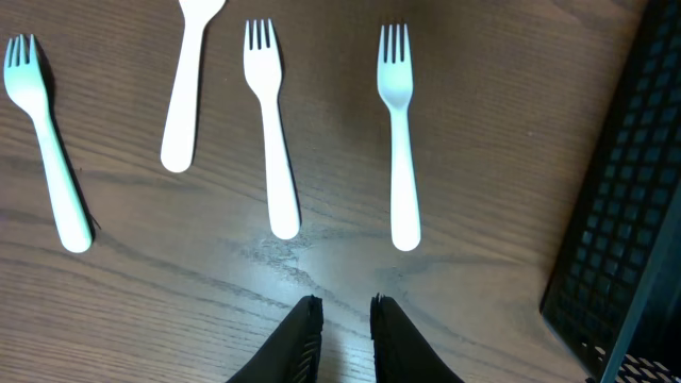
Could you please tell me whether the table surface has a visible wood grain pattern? Yes, it does.
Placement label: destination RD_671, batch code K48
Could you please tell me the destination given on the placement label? RD_671
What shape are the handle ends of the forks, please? Rounded
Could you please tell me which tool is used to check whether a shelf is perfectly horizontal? A spirit level
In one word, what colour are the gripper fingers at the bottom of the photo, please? Black
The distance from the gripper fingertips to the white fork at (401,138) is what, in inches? About 7.1 inches
